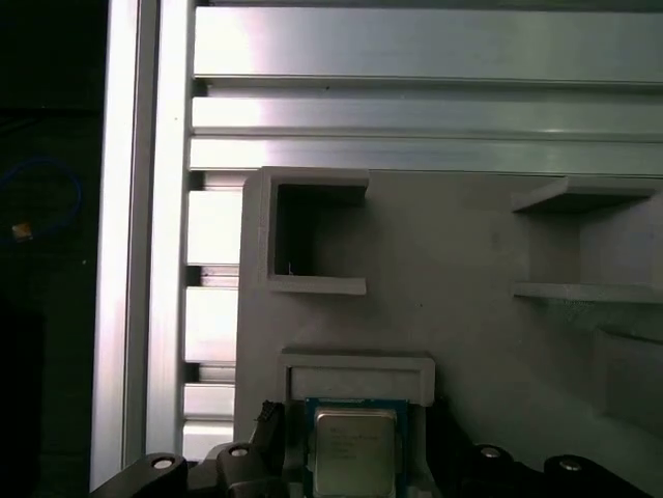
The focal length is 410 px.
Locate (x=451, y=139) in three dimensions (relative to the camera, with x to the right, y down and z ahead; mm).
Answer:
(51, -49, 175)

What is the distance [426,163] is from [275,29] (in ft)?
0.287

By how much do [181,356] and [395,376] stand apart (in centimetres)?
8.8

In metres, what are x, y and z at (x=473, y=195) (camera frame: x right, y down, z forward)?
(0.058, -0.024, 0.167)

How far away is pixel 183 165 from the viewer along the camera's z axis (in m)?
0.173

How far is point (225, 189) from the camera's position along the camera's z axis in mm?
176

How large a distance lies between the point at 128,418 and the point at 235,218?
0.095 m

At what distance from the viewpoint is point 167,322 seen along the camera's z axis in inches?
6.73

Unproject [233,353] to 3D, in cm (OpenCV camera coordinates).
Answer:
(-4.1, 4.1, 17.0)

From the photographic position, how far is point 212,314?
0.560 ft

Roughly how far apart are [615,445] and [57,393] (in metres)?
1.180

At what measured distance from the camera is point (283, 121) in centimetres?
17.5

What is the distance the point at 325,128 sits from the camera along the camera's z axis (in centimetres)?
17.5

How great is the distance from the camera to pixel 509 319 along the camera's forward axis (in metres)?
0.164

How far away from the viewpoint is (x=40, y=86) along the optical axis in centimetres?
103.6

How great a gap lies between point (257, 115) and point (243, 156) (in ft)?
0.061

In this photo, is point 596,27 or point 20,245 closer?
point 596,27

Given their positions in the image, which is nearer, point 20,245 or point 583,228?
point 583,228

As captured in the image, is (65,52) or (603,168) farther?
(65,52)

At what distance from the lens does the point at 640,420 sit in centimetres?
14.4

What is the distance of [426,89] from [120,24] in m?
0.135
